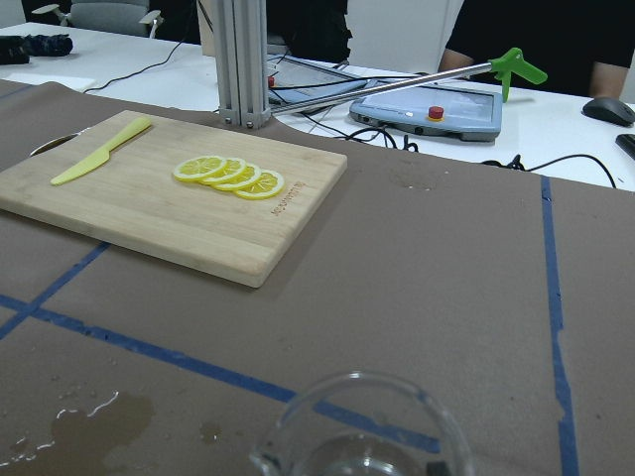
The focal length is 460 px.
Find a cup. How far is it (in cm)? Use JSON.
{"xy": [362, 421], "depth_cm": 28.4}
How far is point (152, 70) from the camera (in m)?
1.163
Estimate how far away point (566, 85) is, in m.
1.273
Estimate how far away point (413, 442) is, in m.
0.277
